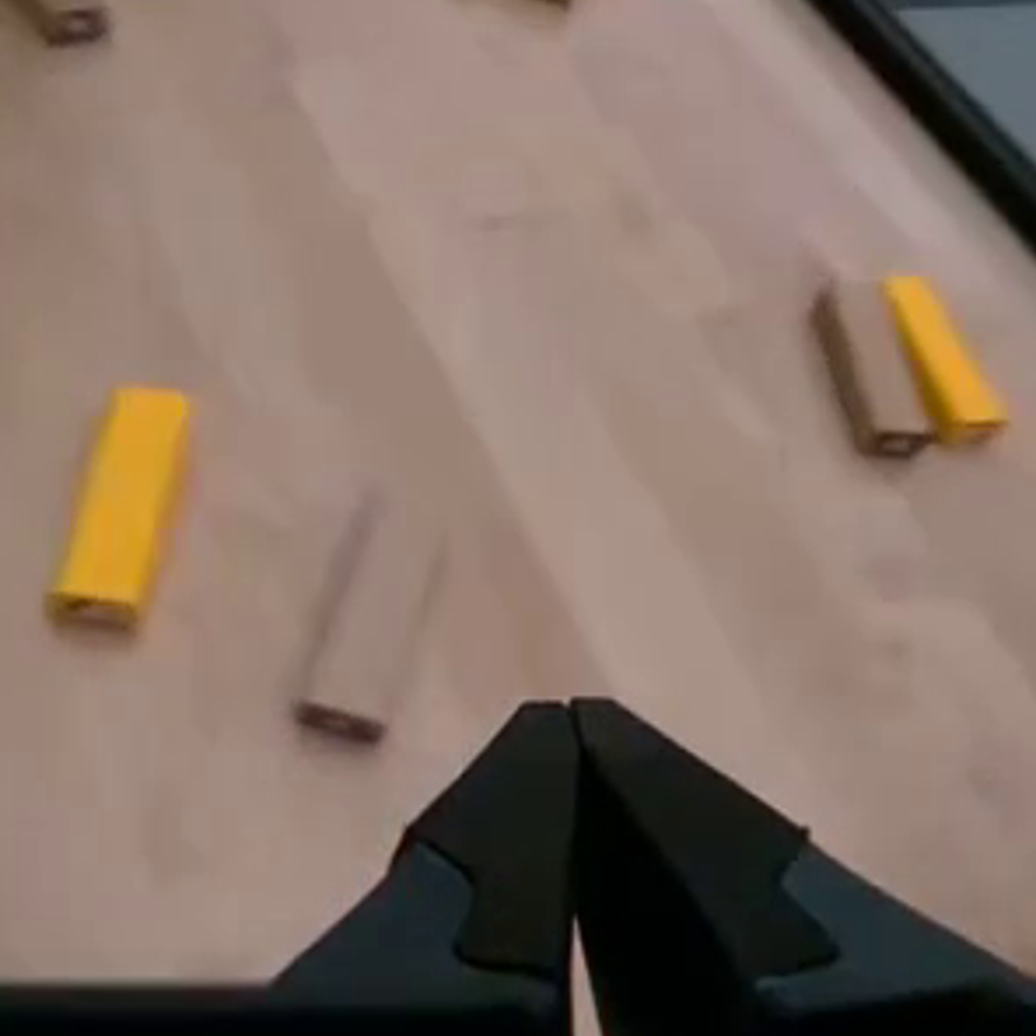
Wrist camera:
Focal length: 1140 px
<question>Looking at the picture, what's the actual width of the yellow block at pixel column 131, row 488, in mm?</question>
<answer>About 25 millimeters across.</answer>
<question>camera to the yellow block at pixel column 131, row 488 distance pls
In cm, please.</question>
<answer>I'd say 31.9 centimeters.</answer>
